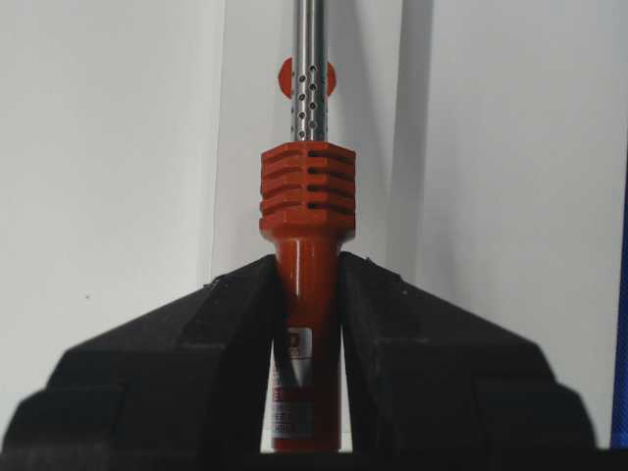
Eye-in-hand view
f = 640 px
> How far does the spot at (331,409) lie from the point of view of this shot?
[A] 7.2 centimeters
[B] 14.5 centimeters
[B]
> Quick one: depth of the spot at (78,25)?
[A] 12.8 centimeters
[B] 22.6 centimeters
[B]
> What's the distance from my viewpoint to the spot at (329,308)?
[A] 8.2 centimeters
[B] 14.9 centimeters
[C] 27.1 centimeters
[B]
